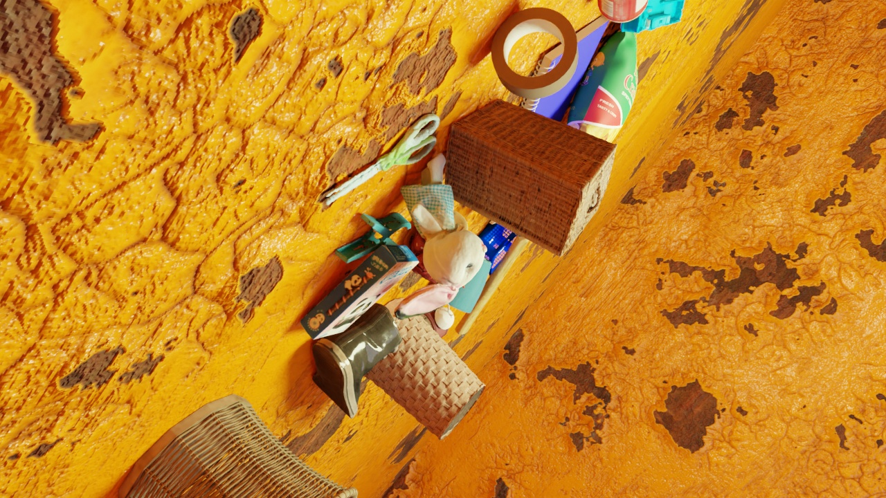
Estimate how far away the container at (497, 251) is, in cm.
126.9
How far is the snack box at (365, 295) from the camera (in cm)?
83.1
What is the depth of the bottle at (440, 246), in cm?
93.2
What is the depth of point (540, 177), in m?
0.755
